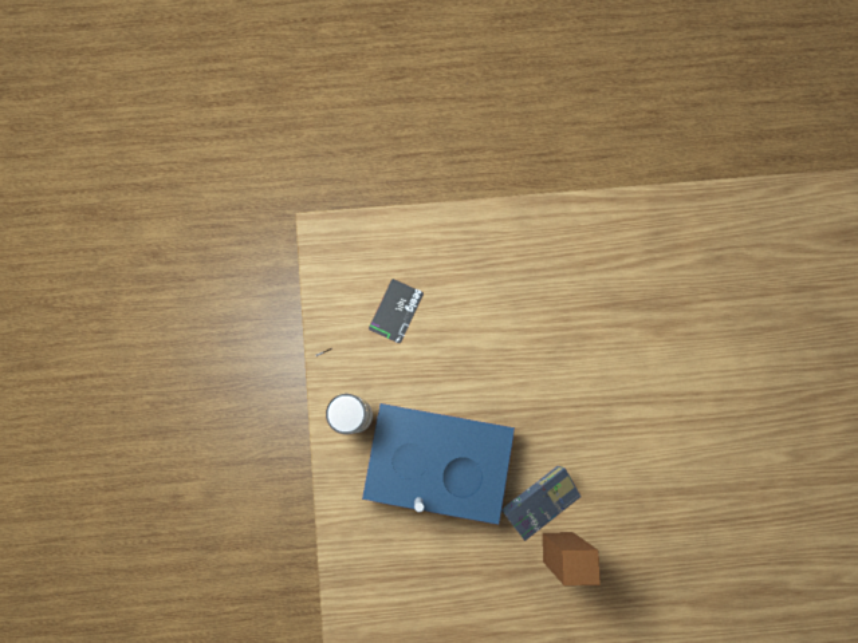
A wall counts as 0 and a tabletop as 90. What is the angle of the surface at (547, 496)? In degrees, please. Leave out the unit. 43
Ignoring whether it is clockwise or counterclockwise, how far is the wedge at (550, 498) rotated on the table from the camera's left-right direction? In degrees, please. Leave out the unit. 37
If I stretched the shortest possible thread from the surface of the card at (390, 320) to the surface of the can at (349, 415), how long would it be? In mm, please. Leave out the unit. 96
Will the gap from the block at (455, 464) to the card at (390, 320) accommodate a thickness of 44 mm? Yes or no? Yes
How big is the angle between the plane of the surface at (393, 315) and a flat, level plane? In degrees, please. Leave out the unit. 0
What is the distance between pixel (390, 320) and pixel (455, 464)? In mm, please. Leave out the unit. 233
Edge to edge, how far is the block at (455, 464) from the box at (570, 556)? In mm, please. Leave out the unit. 71
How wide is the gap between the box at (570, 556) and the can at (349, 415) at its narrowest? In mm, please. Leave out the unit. 294
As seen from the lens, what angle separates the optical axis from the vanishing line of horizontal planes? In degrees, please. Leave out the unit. 82
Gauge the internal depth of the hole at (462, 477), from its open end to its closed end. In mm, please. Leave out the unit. 15
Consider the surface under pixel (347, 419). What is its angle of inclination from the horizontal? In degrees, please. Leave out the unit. 0
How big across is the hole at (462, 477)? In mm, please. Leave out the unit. 55
